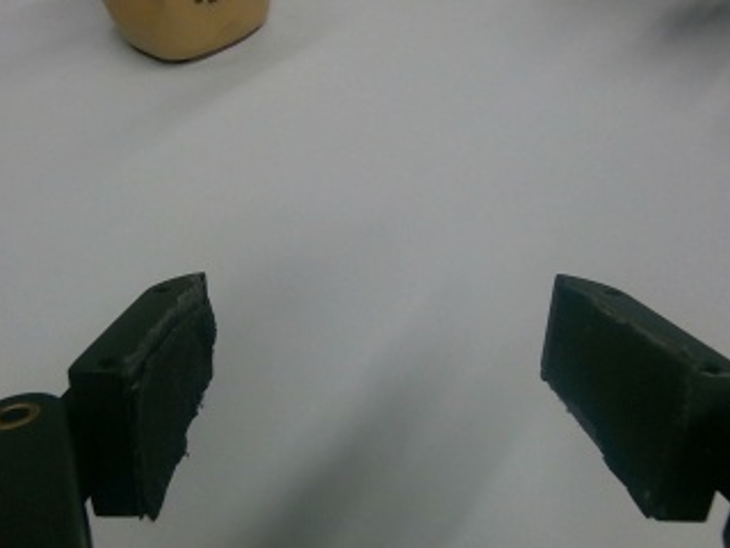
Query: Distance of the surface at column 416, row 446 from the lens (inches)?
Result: approx. 6.2 in
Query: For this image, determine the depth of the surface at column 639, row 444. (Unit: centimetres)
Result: approx. 7.7 cm
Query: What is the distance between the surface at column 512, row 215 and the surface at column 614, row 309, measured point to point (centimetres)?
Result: approx. 14.0 cm
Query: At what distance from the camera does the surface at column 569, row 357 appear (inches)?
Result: approx. 3.7 in
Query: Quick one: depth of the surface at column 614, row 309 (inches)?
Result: approx. 3.3 in
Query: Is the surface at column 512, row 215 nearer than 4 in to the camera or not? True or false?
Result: false
